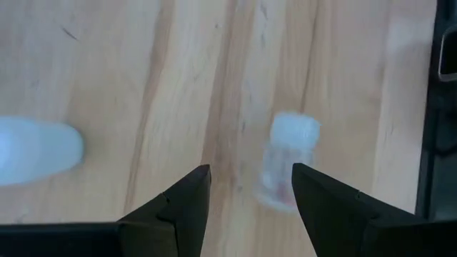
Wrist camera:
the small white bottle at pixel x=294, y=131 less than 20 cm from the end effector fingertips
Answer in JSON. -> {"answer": true}
